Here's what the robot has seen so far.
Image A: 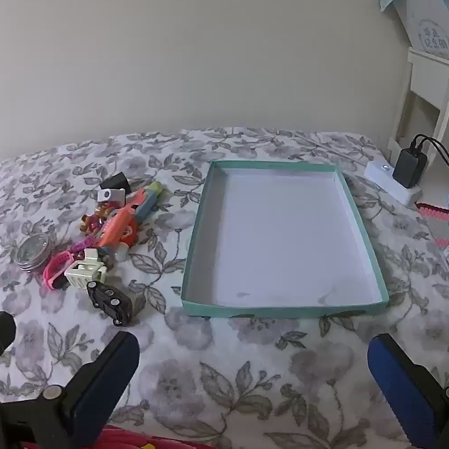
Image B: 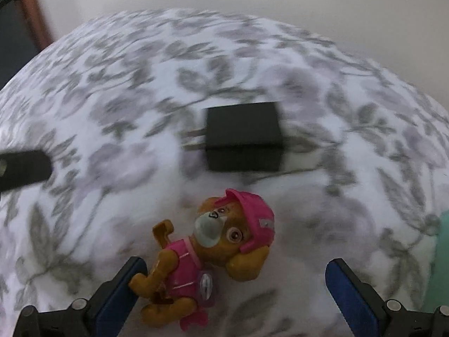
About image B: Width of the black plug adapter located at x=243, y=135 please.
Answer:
roughly 48 millimeters
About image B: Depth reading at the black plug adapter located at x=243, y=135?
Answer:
The black plug adapter located at x=243, y=135 sits about 124 millimeters away.
